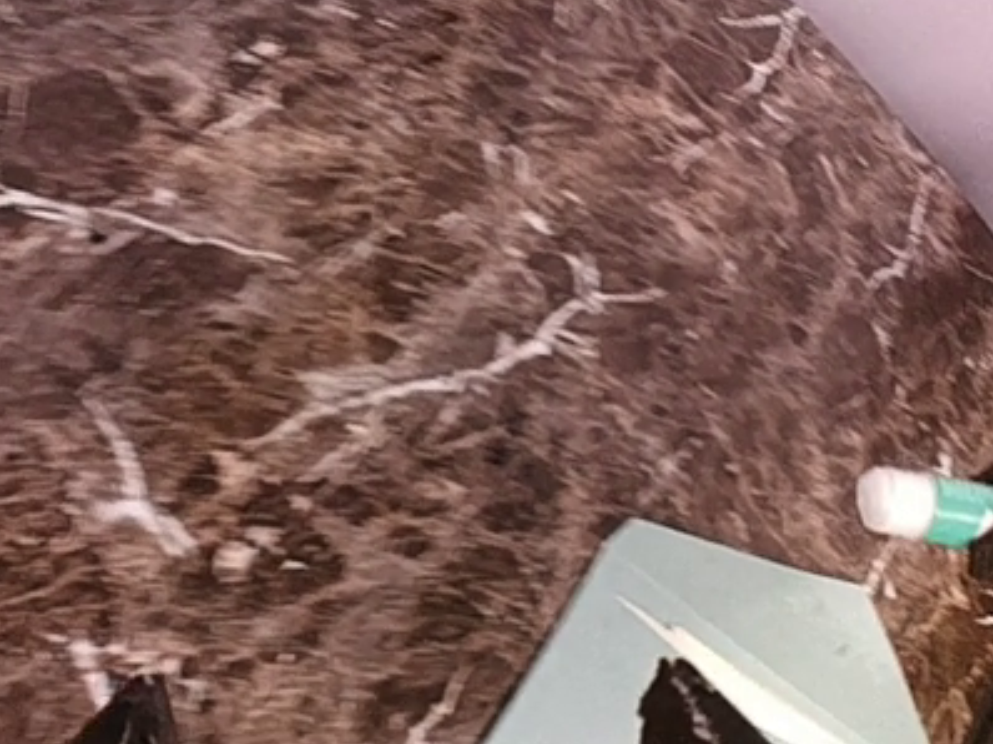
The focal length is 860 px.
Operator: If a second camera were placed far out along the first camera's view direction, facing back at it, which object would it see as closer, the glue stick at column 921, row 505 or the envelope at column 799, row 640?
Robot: the envelope
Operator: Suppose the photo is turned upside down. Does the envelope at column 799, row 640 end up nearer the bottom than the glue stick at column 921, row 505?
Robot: no
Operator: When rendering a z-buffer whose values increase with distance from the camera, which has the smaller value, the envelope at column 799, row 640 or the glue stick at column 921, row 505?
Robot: the glue stick
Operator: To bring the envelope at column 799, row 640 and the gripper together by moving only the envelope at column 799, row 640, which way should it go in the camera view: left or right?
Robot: left
